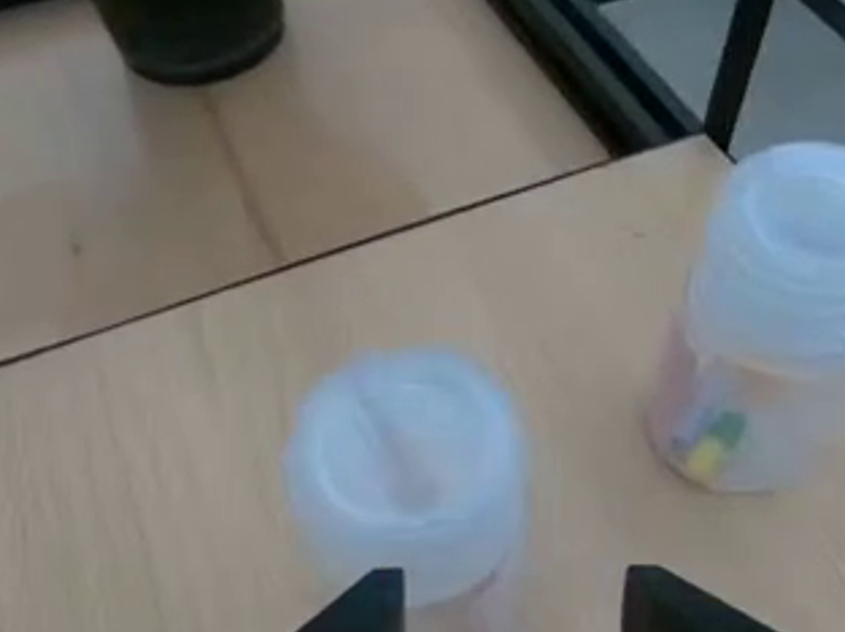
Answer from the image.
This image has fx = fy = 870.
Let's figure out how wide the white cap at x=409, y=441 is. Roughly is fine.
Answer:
3 cm.
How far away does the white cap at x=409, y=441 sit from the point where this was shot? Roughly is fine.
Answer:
12 cm.
